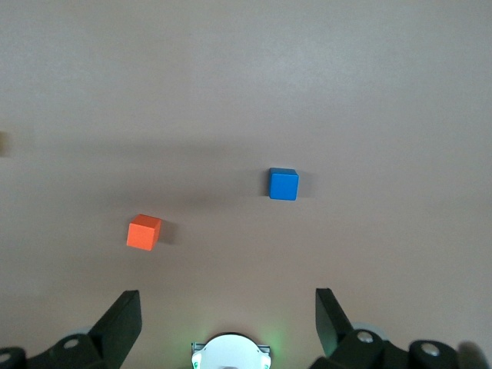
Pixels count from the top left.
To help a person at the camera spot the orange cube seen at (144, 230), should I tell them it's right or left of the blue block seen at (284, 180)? left
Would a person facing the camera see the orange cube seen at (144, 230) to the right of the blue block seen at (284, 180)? yes
